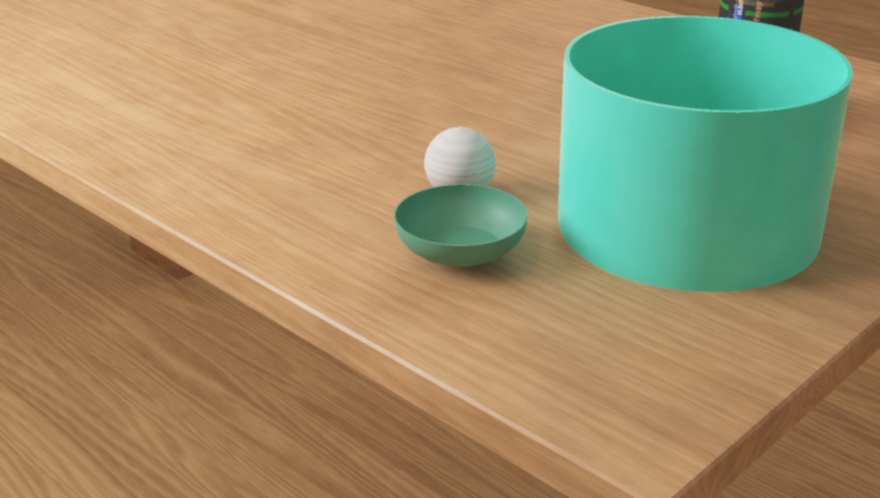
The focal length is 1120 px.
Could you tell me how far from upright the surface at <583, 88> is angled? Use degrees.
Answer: 1 deg
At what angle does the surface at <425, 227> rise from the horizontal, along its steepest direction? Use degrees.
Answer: 35 deg
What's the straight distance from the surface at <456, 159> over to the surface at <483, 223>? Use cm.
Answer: 5.7 cm
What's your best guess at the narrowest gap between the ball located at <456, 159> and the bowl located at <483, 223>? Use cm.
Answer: 1.7 cm
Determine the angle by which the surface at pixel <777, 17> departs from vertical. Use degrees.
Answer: 0 deg
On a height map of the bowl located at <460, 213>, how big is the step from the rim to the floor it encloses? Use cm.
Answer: 2.6 cm
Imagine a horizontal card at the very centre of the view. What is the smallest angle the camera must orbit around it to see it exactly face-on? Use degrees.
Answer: 61 deg
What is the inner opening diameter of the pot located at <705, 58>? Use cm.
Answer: 19.1 cm
